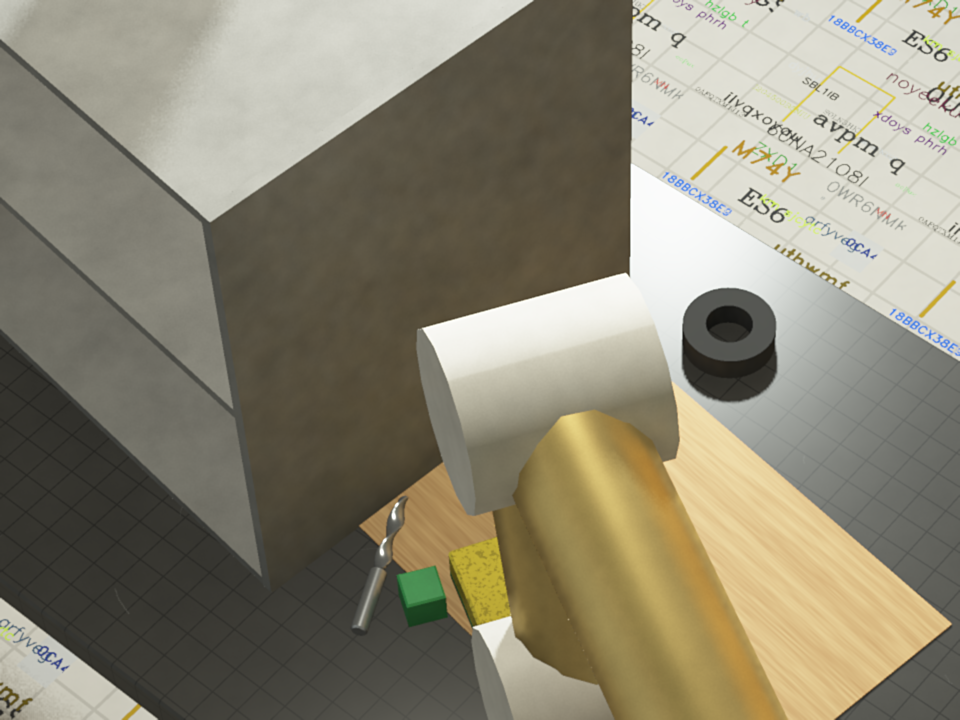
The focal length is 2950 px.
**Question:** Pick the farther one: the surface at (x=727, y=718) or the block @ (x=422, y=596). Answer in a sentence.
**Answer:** The block @ (x=422, y=596) is further away.

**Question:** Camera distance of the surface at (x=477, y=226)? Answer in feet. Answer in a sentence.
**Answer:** It's 5.9ft away.

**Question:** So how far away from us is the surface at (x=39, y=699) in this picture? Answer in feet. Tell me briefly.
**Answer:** Roughly 8.4ft.

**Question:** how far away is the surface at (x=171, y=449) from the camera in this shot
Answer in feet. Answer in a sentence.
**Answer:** The depth is 6.4ft.

